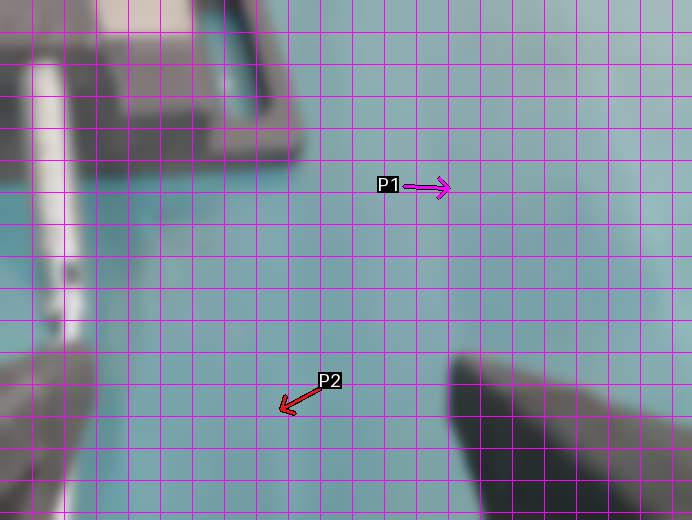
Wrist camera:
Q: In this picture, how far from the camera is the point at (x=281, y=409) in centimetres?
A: 32.0
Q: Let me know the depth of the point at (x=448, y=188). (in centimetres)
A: 38.9
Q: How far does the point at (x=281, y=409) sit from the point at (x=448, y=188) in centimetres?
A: 10.9
